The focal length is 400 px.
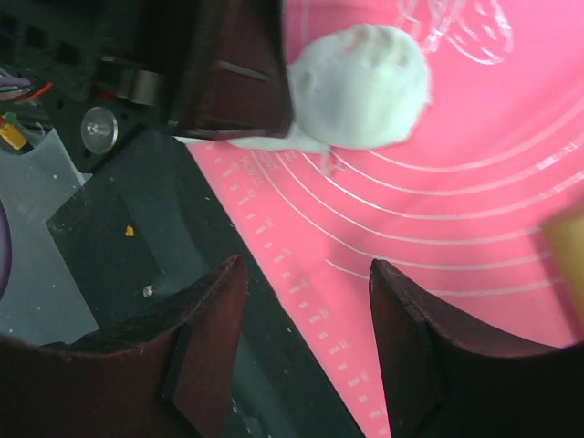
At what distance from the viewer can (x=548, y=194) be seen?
0.167 metres

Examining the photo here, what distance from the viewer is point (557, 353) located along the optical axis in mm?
39

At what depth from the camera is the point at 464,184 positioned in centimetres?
18.0

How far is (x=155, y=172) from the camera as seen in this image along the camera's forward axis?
9.94 inches

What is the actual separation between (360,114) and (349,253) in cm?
7.0

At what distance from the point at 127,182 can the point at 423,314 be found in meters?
0.224

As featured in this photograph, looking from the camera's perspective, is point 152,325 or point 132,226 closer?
point 152,325

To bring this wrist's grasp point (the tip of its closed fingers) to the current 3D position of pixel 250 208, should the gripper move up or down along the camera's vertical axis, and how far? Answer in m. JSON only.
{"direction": "up", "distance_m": 0.024}

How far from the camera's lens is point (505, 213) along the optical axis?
6.87 inches

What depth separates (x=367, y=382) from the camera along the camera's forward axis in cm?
20.6

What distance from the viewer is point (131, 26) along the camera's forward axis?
10.5 centimetres

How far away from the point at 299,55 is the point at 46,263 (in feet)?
0.763

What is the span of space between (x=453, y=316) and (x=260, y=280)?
0.151m

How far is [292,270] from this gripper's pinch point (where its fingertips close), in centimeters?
7.1

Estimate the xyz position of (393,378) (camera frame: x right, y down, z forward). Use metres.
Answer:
(0.027, 0.042, 0.102)

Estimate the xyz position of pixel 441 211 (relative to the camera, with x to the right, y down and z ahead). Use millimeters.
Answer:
(71, -4, 186)

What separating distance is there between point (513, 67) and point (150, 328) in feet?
0.583

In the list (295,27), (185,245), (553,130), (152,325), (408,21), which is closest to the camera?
(152,325)

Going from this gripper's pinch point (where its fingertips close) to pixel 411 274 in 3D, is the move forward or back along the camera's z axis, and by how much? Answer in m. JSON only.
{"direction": "forward", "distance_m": 0.044}

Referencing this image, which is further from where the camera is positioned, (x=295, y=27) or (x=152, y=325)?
(x=295, y=27)

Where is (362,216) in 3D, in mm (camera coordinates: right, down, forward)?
(36, -1, 201)

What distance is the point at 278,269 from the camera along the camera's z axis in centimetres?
22.3

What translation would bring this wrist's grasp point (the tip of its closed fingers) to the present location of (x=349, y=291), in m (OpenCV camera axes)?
(0.025, 0.020, 0.057)

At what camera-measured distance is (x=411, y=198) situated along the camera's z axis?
0.191 m

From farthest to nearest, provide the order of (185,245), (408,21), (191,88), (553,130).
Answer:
(185,245), (408,21), (553,130), (191,88)

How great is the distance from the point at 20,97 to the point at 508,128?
11.32 inches
